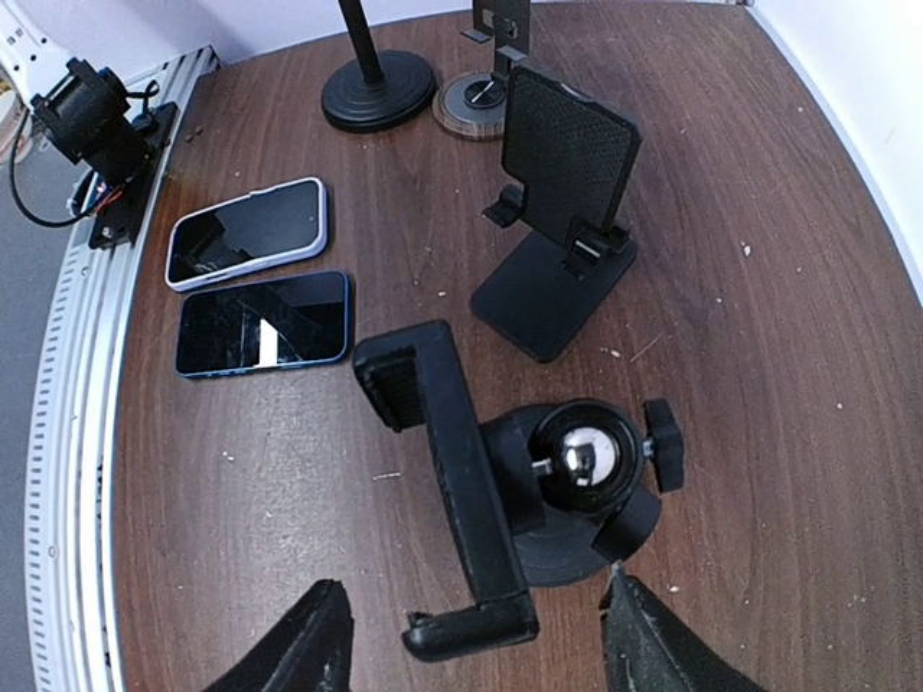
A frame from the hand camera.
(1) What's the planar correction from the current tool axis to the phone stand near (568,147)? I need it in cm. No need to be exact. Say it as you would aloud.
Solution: right: four centimetres, up: eight centimetres
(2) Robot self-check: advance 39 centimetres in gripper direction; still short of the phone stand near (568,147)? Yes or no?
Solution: no
